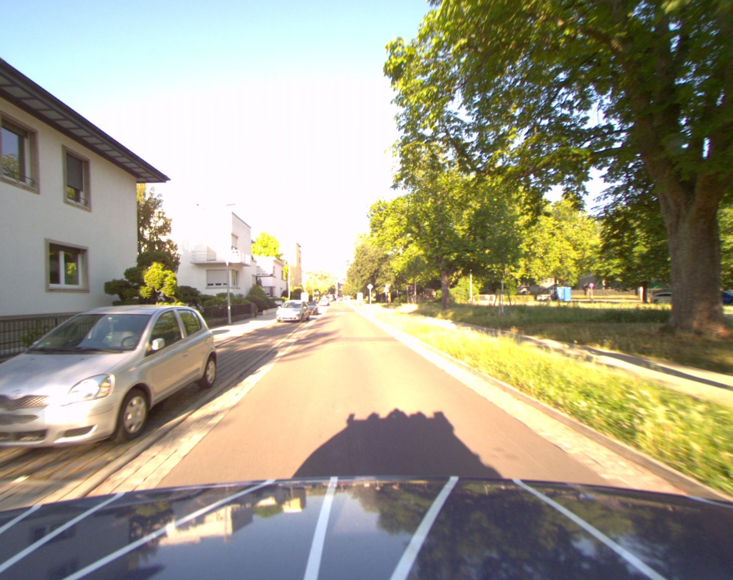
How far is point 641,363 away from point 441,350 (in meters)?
4.55

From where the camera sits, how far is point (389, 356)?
10.5 m

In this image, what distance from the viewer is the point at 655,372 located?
24.4ft

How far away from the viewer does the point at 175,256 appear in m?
25.0

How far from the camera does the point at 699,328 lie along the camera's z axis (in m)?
9.03

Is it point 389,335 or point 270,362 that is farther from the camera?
point 389,335

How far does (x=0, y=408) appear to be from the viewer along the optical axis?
3.00m

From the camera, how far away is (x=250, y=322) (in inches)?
900

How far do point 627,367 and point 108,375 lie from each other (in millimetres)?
9358

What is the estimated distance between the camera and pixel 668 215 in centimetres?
965

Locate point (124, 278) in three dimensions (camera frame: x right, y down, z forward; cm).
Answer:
(-967, -43, 1317)

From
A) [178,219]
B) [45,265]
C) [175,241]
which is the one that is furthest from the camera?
[178,219]

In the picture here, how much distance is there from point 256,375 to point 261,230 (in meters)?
66.8

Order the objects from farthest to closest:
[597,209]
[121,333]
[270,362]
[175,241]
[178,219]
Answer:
[178,219] → [175,241] → [597,209] → [270,362] → [121,333]

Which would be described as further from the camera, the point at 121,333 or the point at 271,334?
the point at 271,334

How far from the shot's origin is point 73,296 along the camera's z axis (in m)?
11.9

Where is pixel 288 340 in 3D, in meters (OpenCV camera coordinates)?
(-3.37, 2.12, 14.54)

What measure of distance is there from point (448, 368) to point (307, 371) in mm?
3459

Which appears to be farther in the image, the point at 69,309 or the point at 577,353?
the point at 69,309

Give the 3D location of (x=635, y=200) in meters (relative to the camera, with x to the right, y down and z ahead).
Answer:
(9.01, -3.03, 13.16)

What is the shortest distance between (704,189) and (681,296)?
2.55 metres

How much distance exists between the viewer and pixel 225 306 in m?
24.6

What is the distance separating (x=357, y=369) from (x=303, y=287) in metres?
70.1
